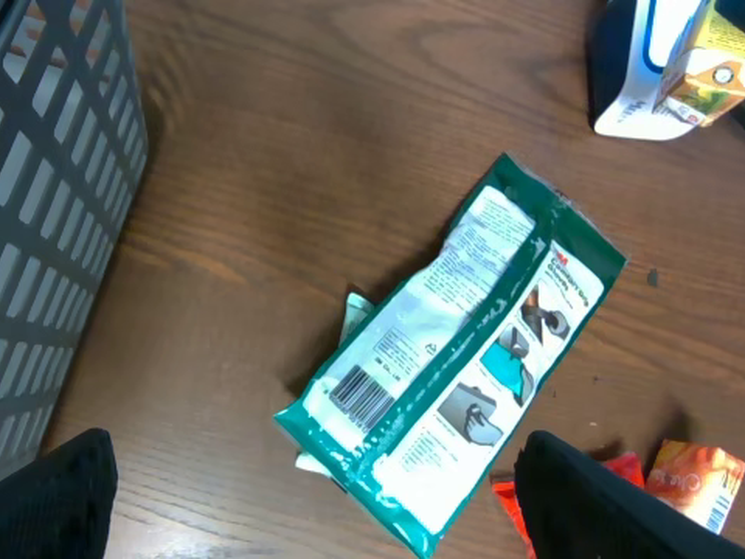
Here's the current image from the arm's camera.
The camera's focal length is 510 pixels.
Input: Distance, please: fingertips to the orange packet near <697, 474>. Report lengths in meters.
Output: approx 0.382 m
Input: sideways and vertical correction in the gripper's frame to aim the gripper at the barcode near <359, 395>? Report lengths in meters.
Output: right: 0.032 m and down: 0.150 m
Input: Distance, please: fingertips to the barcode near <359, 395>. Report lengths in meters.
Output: approx 0.256 m
